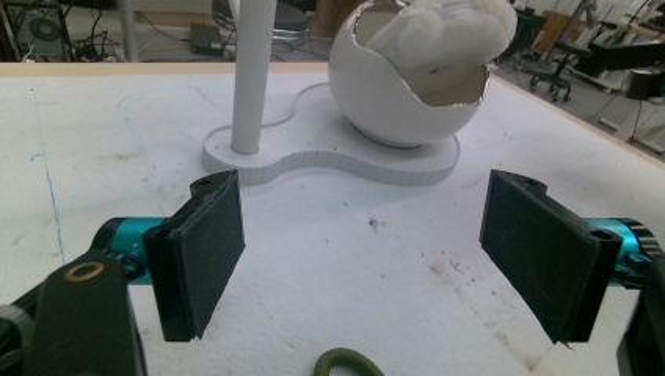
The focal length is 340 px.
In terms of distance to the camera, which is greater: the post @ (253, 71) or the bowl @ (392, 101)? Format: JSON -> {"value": "bowl"}
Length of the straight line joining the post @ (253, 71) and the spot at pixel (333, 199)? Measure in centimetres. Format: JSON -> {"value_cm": 10.1}
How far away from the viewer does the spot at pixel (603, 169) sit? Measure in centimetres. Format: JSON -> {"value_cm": 43.2}
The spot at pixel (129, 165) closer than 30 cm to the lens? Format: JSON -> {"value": true}
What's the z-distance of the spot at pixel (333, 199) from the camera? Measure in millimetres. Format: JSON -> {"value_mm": 245}
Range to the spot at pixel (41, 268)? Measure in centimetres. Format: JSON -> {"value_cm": 15.6}
